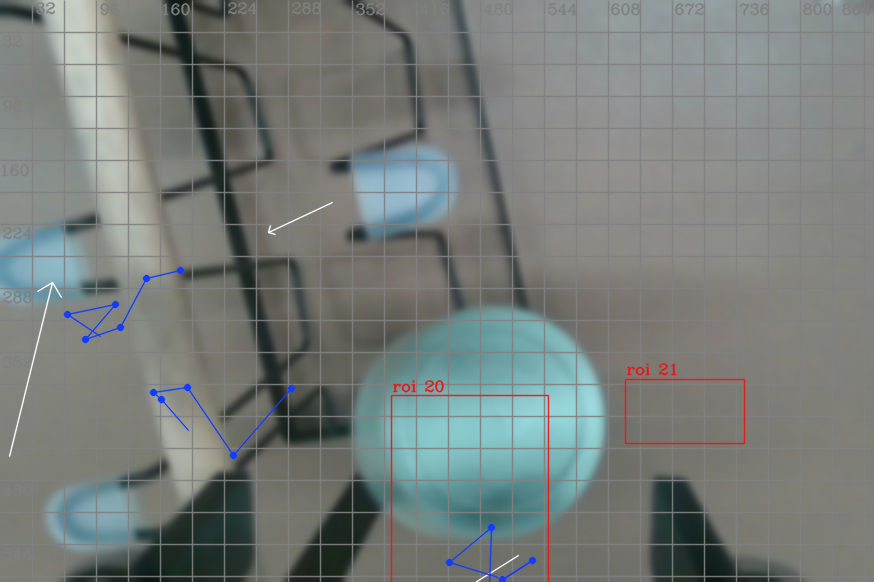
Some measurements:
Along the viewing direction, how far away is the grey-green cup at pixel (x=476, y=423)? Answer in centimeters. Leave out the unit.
20.4
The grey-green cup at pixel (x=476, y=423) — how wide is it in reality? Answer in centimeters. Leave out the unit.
8.2
